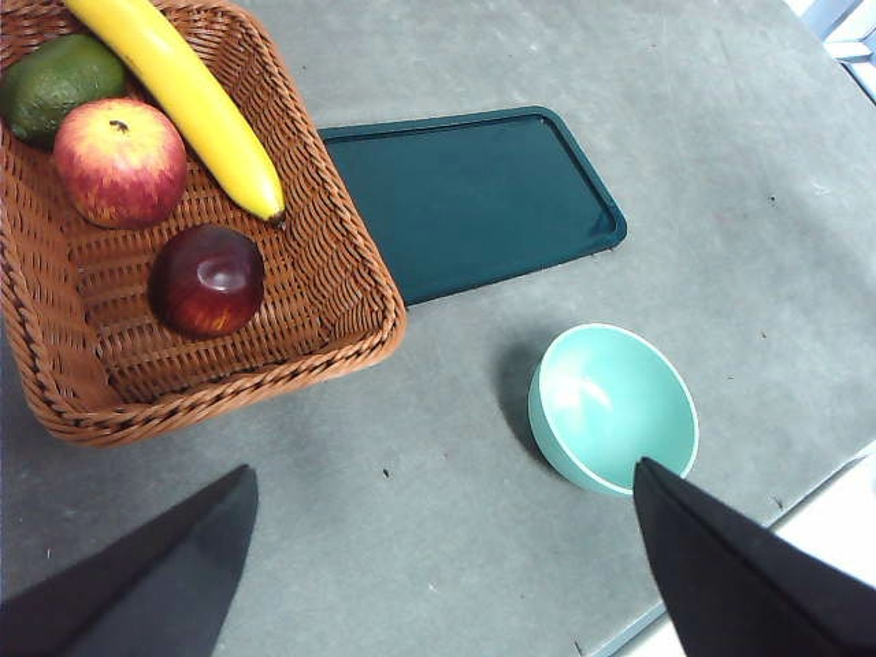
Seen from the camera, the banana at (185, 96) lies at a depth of 39cm.
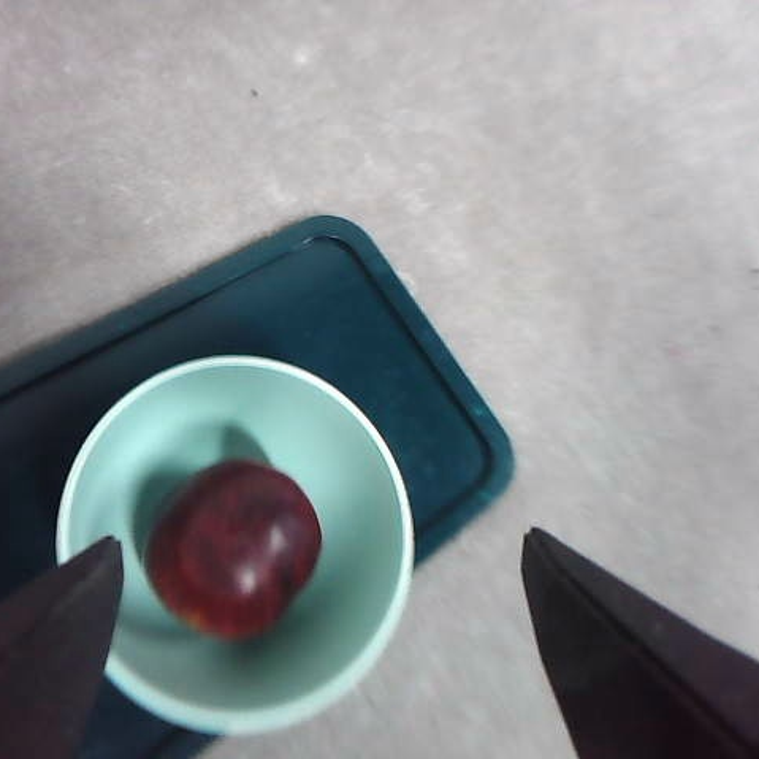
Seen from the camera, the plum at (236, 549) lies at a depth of 24cm.
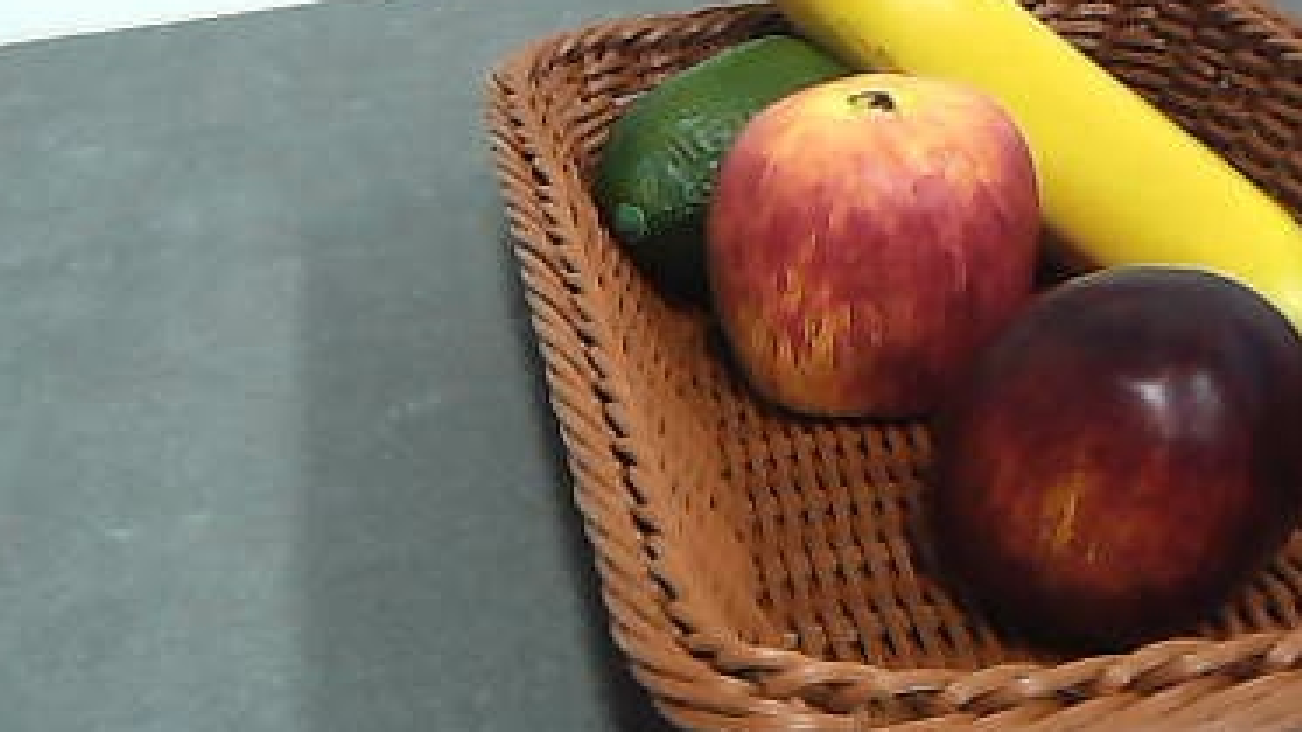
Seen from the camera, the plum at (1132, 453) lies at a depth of 25cm.
